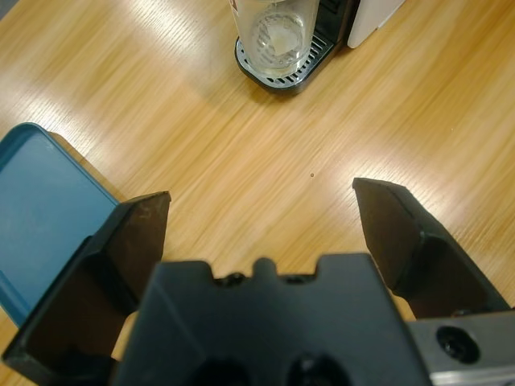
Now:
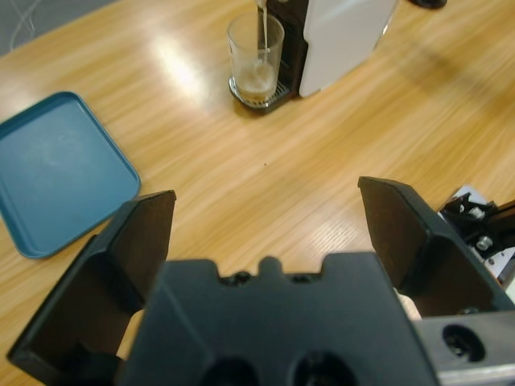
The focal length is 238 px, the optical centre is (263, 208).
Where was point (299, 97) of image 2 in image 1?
[347, 50]
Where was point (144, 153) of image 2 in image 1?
[143, 191]
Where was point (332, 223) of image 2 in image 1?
hidden
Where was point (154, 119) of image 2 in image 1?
[143, 135]
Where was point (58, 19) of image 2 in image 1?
out of view
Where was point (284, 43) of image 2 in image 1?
out of view
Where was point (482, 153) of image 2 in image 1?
out of view
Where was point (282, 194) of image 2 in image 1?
[345, 217]
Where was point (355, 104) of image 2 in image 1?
[437, 42]
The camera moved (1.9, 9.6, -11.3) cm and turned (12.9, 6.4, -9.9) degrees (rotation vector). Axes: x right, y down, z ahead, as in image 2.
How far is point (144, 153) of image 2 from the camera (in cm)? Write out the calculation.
In image 1: (143, 191)
Lens distortion: small
Corrected for the turn = (143, 191) rotated by (-12.9, -6.4, 9.9) degrees = (108, 221)
Parallax in y = 221 - 153 = 68 px
Pixels from centre = 221 - 208 = 13 px
Depth = (focal length * move down - pixels from centre * move ahead) / parallax = (238 * 9.6 - 13 * (-11.3)) / 68 = (2284.8 - (-146.9)) / 68 = 2431.7 / 68 = 35.8 cm
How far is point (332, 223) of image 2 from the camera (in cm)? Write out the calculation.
In image 1: hidden, so can't triangulate
Estimated depth: about 33.9 cm
